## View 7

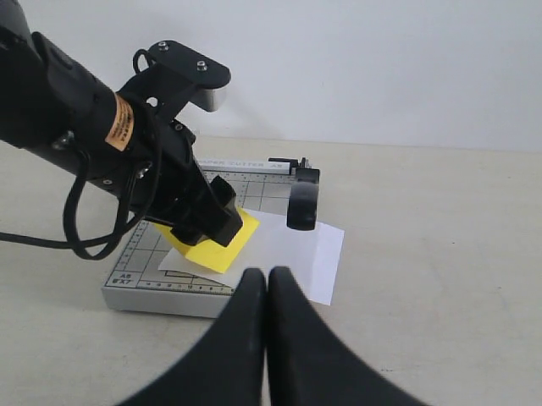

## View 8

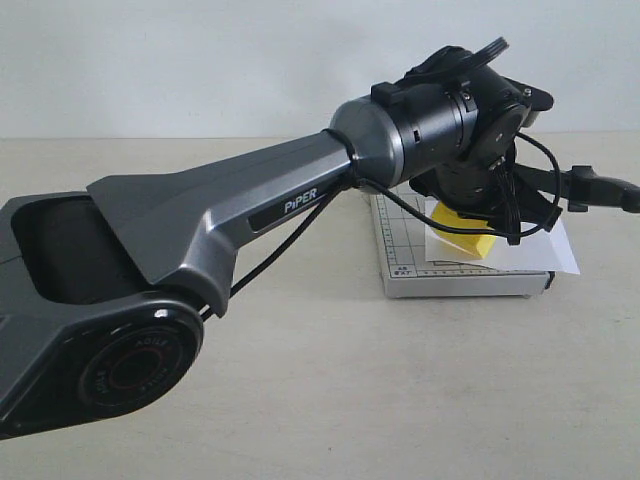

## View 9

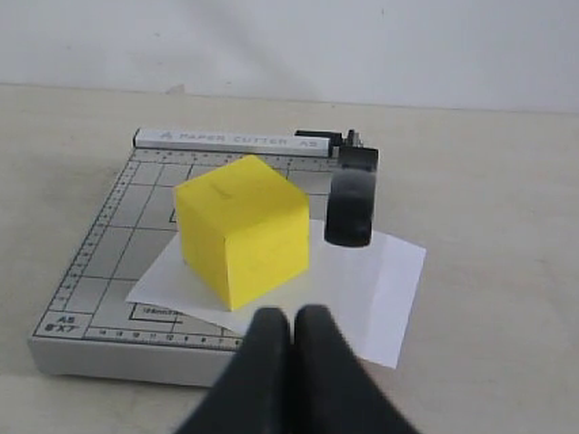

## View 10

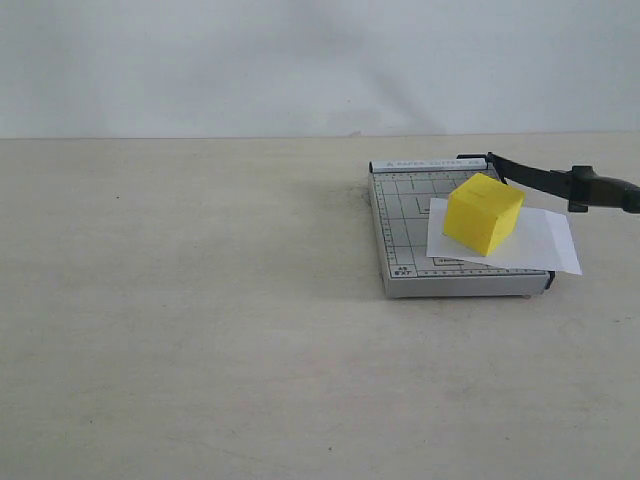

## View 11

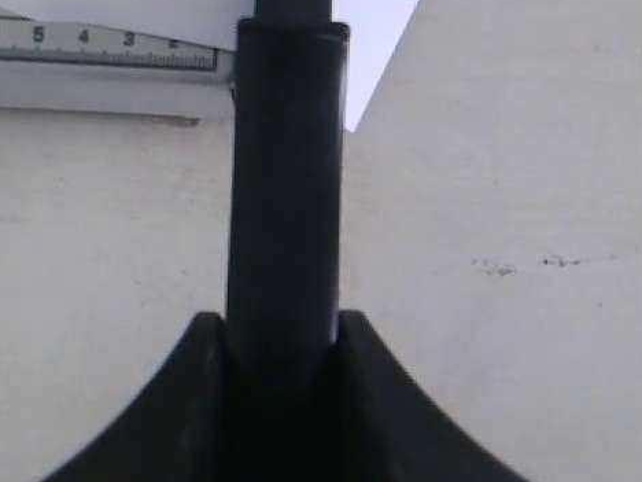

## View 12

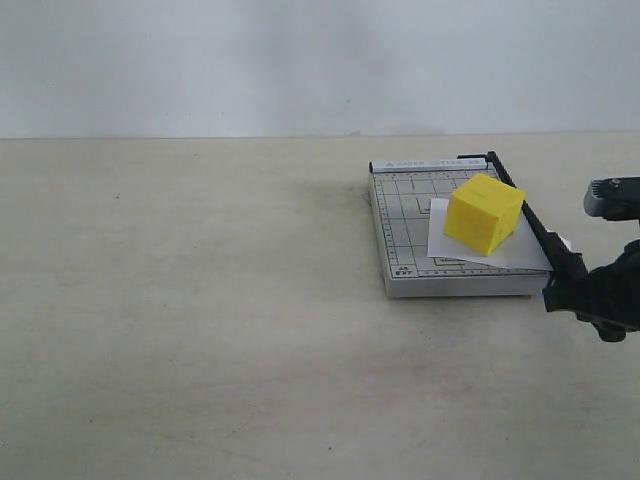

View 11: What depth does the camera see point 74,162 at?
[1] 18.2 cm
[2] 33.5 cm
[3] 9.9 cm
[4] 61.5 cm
1

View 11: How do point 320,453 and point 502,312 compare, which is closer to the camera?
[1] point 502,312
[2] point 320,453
2

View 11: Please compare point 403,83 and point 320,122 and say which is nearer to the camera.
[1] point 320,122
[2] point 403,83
1

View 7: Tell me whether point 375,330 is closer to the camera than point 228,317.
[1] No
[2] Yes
1

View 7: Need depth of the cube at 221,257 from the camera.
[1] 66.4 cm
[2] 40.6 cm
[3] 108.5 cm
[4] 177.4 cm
2

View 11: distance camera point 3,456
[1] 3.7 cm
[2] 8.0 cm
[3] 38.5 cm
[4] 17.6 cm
4

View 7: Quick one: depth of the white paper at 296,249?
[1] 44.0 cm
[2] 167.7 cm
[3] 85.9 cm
1

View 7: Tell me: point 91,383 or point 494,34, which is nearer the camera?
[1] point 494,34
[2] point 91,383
2

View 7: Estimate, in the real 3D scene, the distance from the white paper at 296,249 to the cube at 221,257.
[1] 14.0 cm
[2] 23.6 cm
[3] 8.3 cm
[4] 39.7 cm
3

